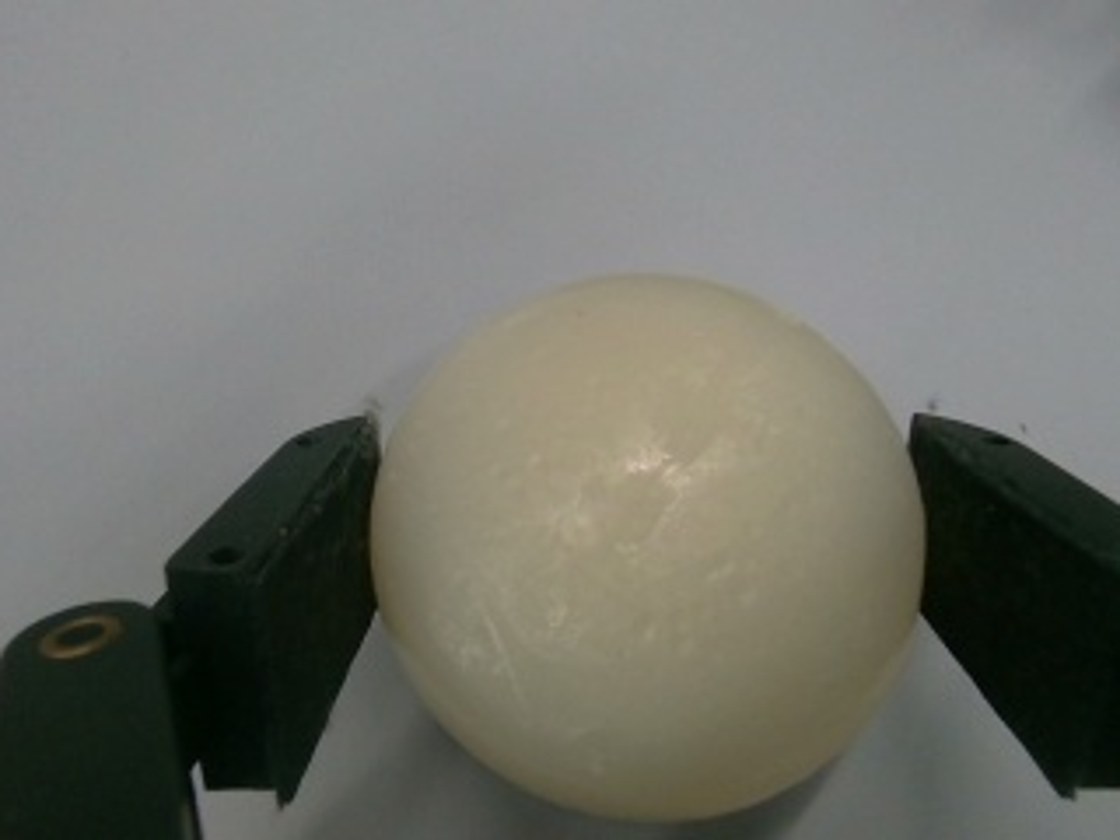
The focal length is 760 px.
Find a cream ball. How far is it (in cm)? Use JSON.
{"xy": [649, 516], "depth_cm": 7.3}
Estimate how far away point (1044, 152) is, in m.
0.154
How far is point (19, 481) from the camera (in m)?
0.126
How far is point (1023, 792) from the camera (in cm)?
10.4
